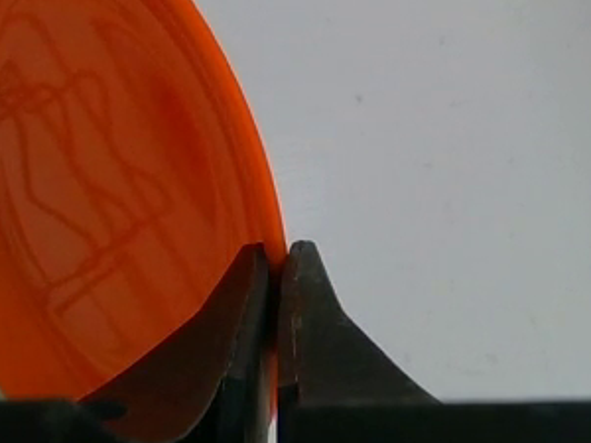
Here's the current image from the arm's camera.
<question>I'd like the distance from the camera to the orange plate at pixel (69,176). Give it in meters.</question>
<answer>0.189 m</answer>
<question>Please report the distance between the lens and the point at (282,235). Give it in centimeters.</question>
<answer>13.9 cm</answer>
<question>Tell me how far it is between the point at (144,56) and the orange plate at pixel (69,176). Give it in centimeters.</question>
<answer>4.2 cm</answer>
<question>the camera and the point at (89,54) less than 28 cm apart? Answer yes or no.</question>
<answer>Yes</answer>
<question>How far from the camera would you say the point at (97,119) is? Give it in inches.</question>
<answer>7.0 in</answer>
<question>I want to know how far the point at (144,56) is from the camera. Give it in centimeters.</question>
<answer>16.3 cm</answer>
